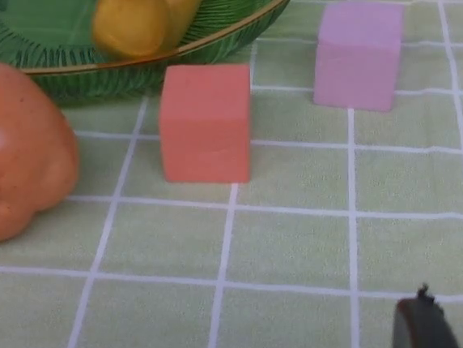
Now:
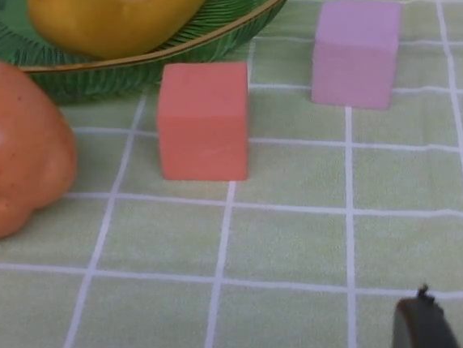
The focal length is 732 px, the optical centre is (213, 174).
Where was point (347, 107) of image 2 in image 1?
[350, 109]
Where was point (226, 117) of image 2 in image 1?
[228, 119]
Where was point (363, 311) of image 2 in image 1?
[366, 314]
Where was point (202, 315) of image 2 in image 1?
[205, 318]
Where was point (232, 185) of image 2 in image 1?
[235, 187]
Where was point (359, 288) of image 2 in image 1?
[362, 291]
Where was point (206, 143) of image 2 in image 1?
[208, 145]
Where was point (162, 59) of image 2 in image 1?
[164, 61]
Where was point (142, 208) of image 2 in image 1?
[144, 211]
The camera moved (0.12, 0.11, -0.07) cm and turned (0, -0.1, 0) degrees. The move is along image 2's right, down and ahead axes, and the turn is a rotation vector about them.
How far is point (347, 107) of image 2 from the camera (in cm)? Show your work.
Match in image 1: (350, 109)
Lens distortion: small
Without the rotation = (350, 109) rotated by (0, 0.1, 0) degrees = (351, 109)
Parallax in x = 351 - 347 = 4 px, too small to triangulate
Depth by eye ≈ 33.1 cm
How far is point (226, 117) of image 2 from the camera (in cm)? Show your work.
Match in image 1: (228, 119)
Lens distortion: small
Without the rotation = (228, 119) rotated by (0, 0.1, 0) degrees = (229, 119)
Parallax in x = 229 - 226 = 3 px, too small to triangulate
Depth by eye ≈ 27.7 cm
